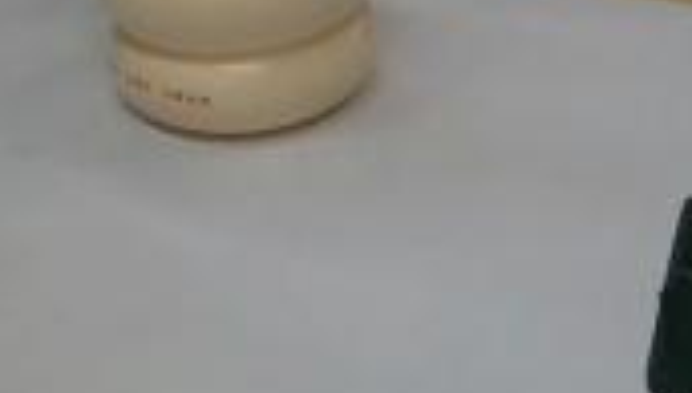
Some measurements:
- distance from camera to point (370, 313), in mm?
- Looks like 244 mm.
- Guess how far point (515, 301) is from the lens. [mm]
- I'd estimate 248 mm.
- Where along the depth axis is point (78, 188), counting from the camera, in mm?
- I'd say 292 mm.
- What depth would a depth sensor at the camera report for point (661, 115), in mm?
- I'd say 324 mm.
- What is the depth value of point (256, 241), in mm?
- 269 mm.
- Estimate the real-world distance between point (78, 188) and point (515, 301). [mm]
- It comes to 146 mm.
